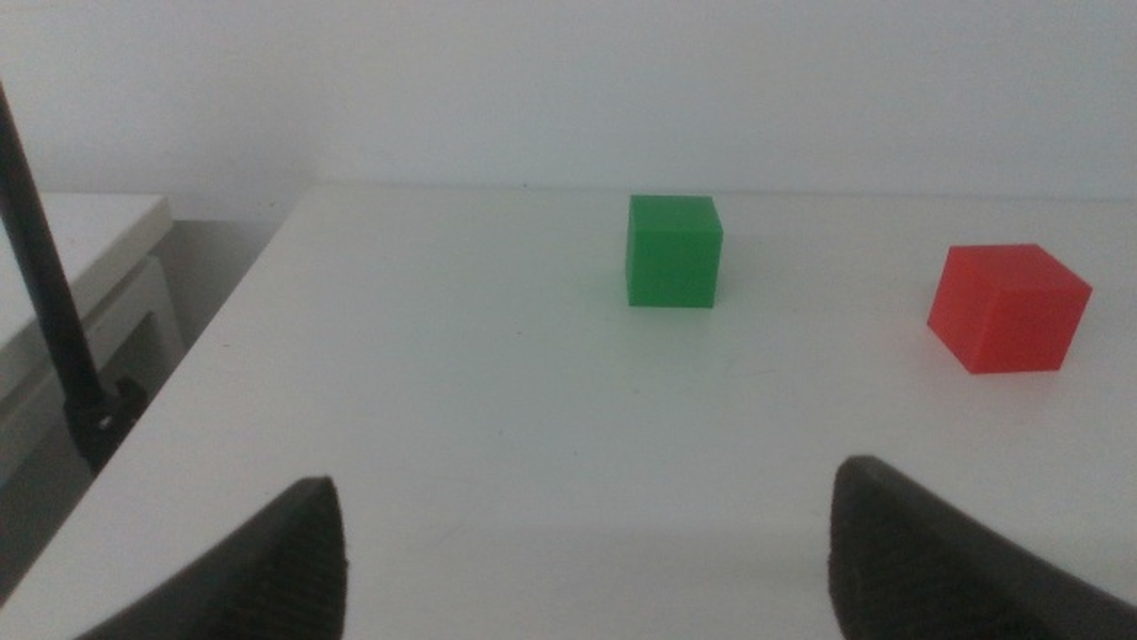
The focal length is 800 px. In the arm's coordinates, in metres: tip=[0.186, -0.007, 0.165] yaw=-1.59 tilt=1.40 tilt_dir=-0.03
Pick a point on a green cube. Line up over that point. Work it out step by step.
Green cube: at (674, 251)
Where the gripper would land: below the picture
Error right in the picture ≈ 0.064 m
Error up in the picture ≈ 0.341 m
Picture right, in the arm's axes = (cos(yaw), sin(yaw)) = (cos(-1.59), sin(-1.59)) = (-0.019, -1.000)
Picture up, in the arm's axes = (-sin(yaw), cos(yaw)) = (1.000, -0.019)
Move = error right × picture right + error up × picture up = 0.064 × (-0.019, -1.000) + 0.341 × (1.000, -0.019) = (0.340, -0.070) m
New position = tip + move = (0.186, -0.007) + (0.340, -0.070) = (0.526, -0.077) m
Length of the move = √(0.340² + (-0.070)²) = 0.347 m
Lined up before the move (within 0.02 m)? 0.347 ≥ 0.02, so no
